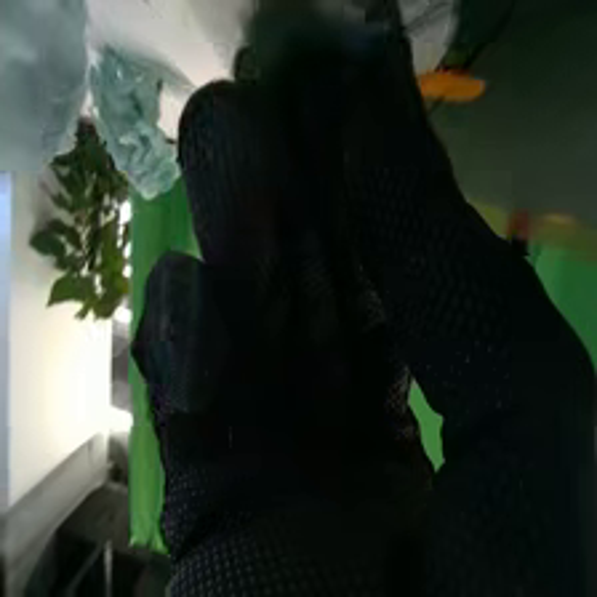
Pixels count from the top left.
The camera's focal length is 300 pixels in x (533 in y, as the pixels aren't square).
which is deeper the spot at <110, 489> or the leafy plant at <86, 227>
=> The spot at <110, 489>.
